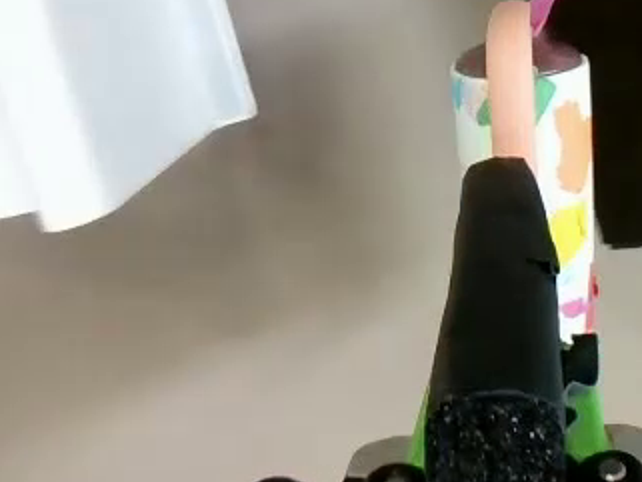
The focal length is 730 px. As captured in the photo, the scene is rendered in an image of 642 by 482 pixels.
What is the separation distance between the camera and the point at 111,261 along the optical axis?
0.291 metres

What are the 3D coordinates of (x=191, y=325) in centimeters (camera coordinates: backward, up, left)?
(-31.1, -3.7, 5.7)

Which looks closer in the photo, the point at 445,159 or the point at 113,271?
the point at 113,271

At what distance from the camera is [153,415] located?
0.310m

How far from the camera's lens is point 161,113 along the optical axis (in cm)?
23.6

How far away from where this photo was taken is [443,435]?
0.101 meters

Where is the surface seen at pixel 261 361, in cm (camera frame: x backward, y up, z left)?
(-32.8, -5.5, 2.8)

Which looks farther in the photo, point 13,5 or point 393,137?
point 393,137

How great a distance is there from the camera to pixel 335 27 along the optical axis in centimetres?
31.5

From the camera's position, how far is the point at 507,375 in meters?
0.104

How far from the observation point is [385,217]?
34.3 centimetres

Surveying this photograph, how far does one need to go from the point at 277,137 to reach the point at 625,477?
240 millimetres

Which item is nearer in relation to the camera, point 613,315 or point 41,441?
point 41,441

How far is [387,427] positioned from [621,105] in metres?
0.198

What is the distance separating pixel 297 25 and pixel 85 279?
14.0 centimetres

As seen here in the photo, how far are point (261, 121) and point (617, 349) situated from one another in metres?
0.278

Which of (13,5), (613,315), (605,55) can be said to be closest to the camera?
(13,5)

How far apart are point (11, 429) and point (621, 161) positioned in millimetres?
281

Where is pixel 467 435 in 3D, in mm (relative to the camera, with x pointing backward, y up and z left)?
(-99, -28, -20)

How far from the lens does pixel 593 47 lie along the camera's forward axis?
0.268 metres

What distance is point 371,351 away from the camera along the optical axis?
0.353 m

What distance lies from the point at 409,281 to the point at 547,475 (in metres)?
0.261

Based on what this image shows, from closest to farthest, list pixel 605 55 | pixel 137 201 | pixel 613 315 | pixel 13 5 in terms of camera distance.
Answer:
pixel 13 5 → pixel 605 55 → pixel 137 201 → pixel 613 315
